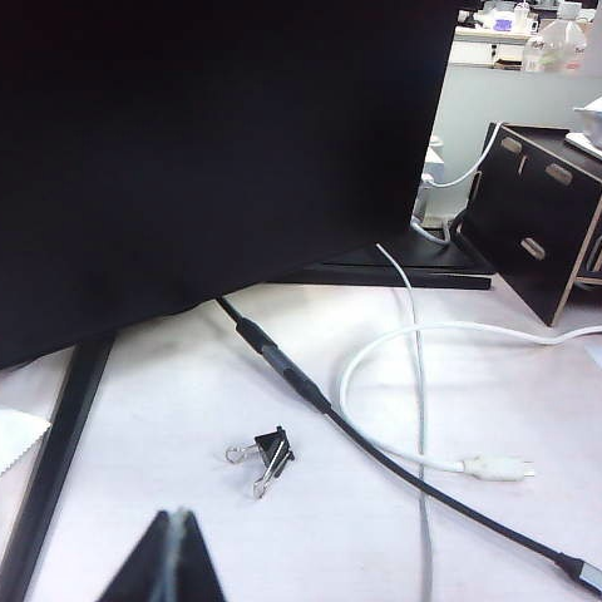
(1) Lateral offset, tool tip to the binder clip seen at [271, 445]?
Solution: Right: 0.028 m.
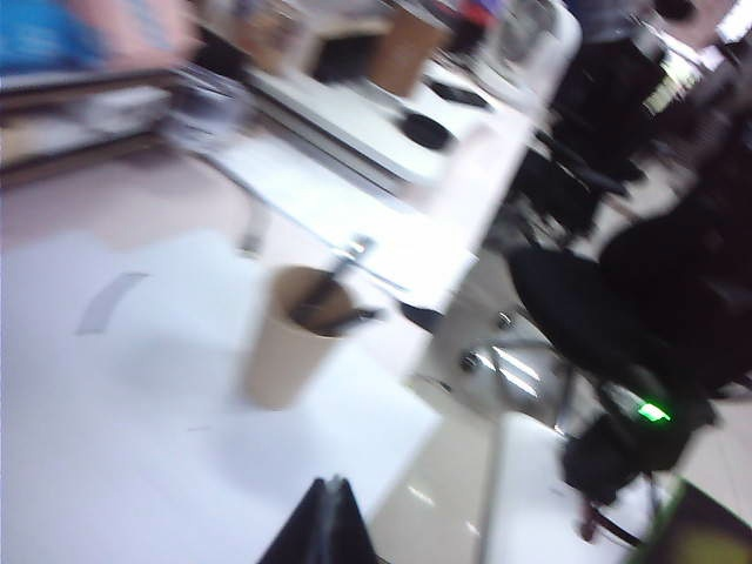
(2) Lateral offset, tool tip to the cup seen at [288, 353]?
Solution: Left: 0.059 m.
